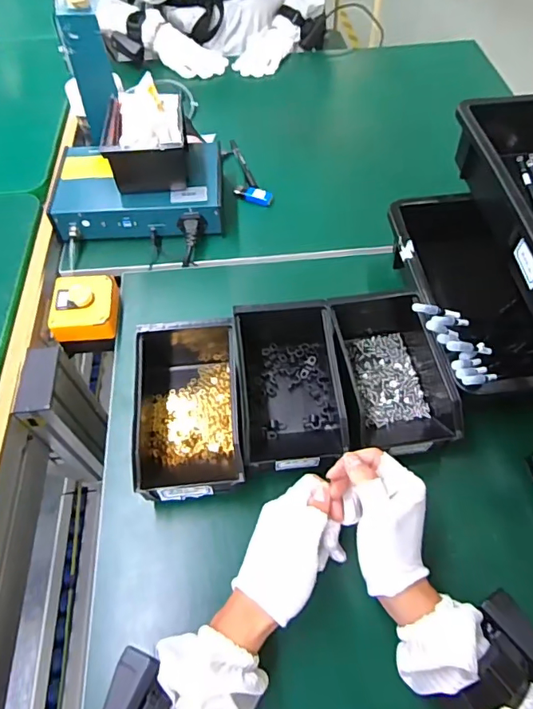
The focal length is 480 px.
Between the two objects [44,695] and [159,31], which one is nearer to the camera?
[44,695]

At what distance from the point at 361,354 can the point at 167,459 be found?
0.830 feet

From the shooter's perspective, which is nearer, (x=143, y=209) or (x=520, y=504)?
(x=520, y=504)

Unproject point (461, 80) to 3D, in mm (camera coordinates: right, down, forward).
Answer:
(399, -559, 966)

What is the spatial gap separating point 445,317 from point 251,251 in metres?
0.307

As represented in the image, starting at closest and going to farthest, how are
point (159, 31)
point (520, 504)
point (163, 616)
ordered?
point (163, 616)
point (520, 504)
point (159, 31)

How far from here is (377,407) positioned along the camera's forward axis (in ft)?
1.773

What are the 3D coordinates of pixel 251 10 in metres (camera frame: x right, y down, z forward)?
(-0.030, -0.706, 0.973)

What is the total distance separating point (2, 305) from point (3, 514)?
0.806 feet

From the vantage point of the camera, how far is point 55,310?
58.3cm

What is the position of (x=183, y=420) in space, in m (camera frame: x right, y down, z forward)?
(-0.092, 0.073, 0.538)

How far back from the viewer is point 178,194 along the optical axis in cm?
66.1

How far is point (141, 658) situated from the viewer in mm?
368

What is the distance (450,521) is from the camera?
486mm

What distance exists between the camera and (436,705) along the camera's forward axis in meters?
0.391

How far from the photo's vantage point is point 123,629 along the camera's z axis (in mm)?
449

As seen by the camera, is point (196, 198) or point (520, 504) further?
point (196, 198)

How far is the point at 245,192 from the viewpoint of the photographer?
0.737 metres

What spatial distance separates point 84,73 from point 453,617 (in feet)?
2.649

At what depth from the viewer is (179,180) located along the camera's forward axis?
655 mm

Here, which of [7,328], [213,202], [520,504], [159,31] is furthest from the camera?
[159,31]

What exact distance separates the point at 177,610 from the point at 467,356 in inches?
14.80

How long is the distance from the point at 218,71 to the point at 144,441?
795 mm
